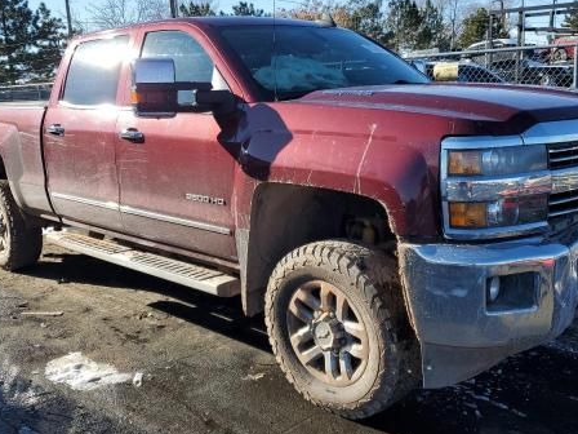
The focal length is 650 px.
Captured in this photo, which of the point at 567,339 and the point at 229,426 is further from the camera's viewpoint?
the point at 567,339

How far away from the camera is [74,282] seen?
576cm

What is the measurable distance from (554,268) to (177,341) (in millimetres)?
2520

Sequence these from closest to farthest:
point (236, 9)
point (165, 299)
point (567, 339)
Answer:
point (567, 339)
point (165, 299)
point (236, 9)

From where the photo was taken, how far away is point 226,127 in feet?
11.6

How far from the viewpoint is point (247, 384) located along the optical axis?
12.0 feet

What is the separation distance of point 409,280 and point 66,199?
318cm

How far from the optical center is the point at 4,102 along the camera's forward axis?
6.06m

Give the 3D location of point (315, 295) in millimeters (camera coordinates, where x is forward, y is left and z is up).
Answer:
(3317, -134, -395)

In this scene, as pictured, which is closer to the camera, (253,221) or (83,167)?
(253,221)

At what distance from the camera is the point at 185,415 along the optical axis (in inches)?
132

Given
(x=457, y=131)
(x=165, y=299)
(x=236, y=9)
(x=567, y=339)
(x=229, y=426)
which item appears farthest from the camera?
(x=236, y=9)

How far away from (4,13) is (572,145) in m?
52.4

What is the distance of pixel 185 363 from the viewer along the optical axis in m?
3.96

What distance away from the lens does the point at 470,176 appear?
264cm

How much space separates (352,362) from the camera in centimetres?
322

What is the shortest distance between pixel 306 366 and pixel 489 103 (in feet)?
5.15

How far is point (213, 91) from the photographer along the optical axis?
3397 millimetres

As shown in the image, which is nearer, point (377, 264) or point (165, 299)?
point (377, 264)

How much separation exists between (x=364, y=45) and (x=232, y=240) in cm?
181

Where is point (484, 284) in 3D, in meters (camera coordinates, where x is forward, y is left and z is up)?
(2.62, -0.78, -0.27)

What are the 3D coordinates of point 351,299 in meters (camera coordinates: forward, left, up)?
(3.03, -0.29, -0.38)

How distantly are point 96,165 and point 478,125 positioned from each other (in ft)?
9.40
